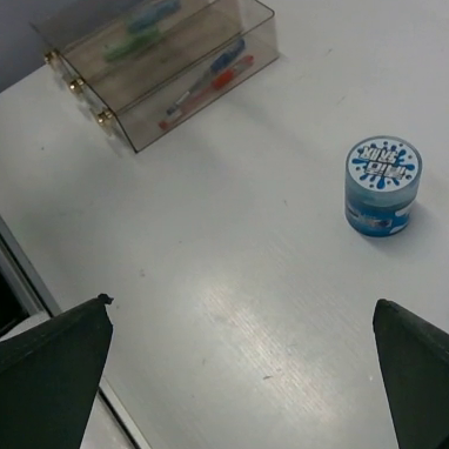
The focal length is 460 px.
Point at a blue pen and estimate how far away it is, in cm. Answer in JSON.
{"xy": [162, 8], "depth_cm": 65.8}
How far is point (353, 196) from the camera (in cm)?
40.6
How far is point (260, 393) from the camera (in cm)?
38.2
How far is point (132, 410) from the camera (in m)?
0.391
